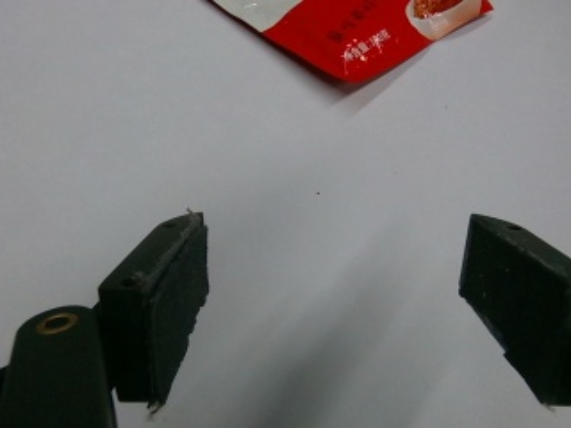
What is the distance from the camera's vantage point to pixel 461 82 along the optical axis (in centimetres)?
21.9

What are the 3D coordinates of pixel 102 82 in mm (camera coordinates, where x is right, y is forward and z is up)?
(-90, 193, 65)

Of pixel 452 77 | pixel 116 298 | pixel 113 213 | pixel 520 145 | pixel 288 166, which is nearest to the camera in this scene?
pixel 116 298

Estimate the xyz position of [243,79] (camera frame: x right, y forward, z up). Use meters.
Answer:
(-0.022, 0.203, 0.070)

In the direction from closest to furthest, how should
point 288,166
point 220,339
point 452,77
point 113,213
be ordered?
point 220,339
point 113,213
point 288,166
point 452,77

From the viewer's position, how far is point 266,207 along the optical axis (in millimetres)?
162

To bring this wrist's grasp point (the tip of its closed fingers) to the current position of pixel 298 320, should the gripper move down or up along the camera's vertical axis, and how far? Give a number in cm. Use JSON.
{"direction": "down", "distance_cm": 3.0}

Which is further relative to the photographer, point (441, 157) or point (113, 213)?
point (441, 157)

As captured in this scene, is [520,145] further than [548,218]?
Yes

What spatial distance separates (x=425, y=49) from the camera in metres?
0.23

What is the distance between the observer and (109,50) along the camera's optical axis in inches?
8.15

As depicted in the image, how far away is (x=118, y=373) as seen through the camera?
2.80 inches

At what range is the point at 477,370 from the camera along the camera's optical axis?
13.4 cm

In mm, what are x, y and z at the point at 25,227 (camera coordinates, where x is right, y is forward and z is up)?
(-97, 149, -5)

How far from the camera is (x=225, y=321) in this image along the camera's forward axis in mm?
136

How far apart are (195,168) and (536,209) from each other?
157 mm

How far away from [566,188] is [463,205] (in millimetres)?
59

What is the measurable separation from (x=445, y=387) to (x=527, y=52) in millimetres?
223

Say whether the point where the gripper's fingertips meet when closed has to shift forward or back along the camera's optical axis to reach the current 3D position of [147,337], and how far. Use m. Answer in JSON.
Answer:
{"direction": "back", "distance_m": 0.044}

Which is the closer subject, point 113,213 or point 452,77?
point 113,213

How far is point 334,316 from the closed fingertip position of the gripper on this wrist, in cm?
4.0

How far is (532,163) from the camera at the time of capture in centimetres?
19.0

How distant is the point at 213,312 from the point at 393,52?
6.66 inches

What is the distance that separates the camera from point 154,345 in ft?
0.23

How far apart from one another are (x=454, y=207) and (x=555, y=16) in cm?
20.8

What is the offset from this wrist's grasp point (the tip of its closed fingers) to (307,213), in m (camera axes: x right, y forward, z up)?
(-0.005, 0.050, 0.008)

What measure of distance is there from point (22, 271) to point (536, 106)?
0.856 ft
